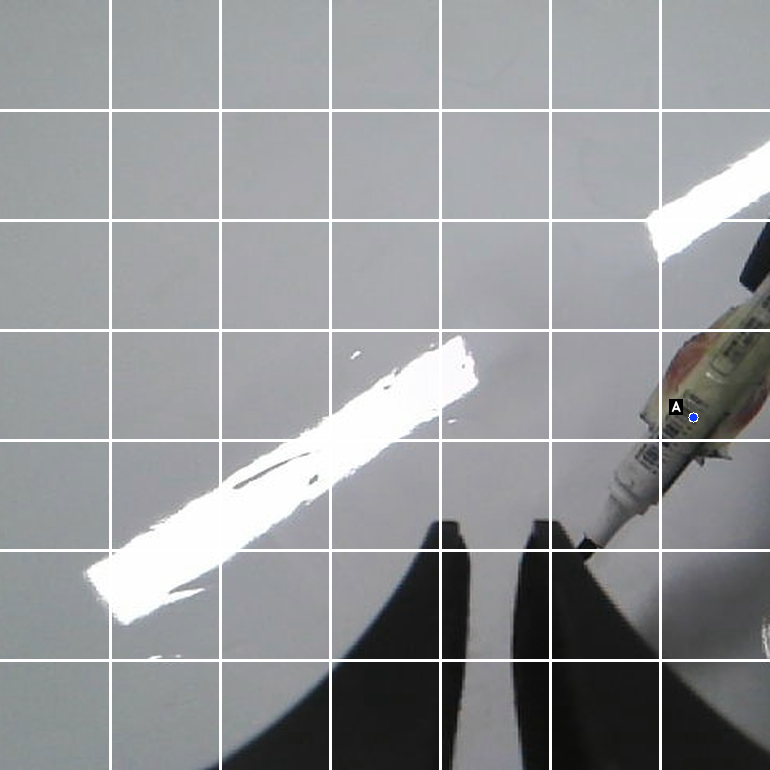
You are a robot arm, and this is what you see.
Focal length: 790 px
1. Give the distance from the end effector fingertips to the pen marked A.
10.7 cm
